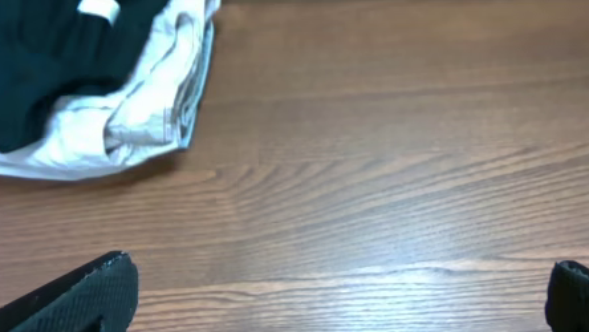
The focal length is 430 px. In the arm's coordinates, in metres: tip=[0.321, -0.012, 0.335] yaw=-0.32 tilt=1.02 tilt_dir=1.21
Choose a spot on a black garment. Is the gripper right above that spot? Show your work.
Black garment: pixel (15, 51)
Going straight down, the gripper lands: below the image
Offset right in the image ≈ -0.277 m
Offset up in the image ≈ 0.229 m
Image right, in the arm's axes = (cos(yaw), sin(yaw)) = (cos(-0.32), sin(-0.32)) = (0.949, -0.315)
Image up, in the arm's axes = (-sin(yaw), cos(yaw)) = (0.315, 0.949)
Move = offset right × image right + offset up × image up = -0.277 × (0.949, -0.315) + 0.229 × (0.315, 0.949) = (-0.191, 0.305) m
New position = tip + move = (0.321, -0.012) + (-0.191, 0.305) = (0.130, 0.293) m
Length of the move = √((-0.191)² + 0.305²) = 0.360 m
Lined up (within 0.02 m)? 0.360 ≥ 0.02, so no
